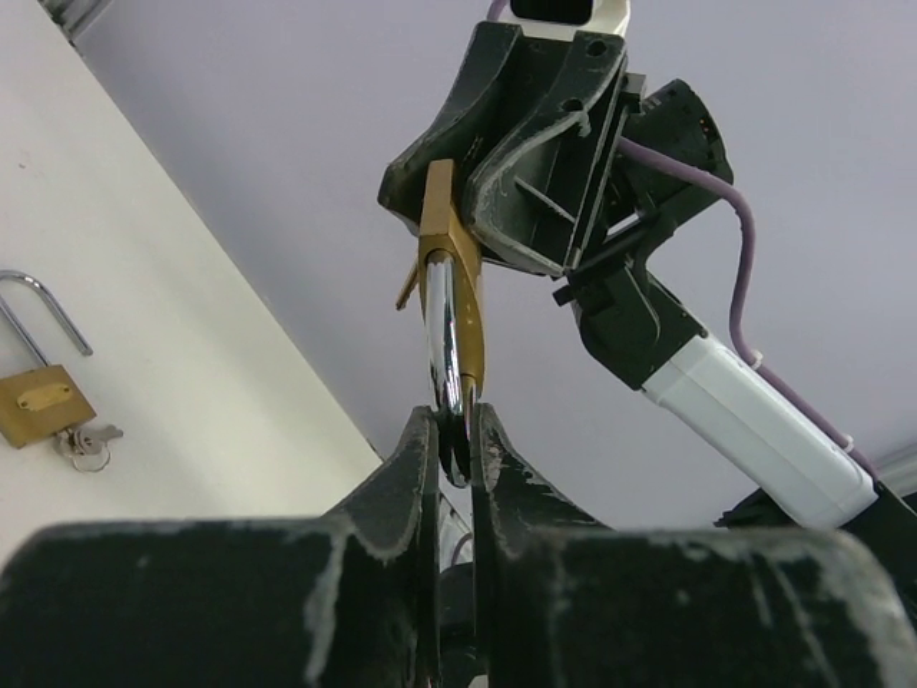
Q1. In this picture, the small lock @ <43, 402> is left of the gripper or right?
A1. Left.

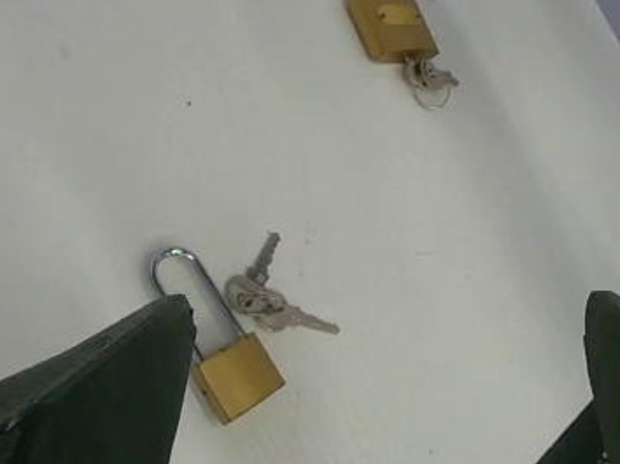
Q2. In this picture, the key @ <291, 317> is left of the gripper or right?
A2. Left.

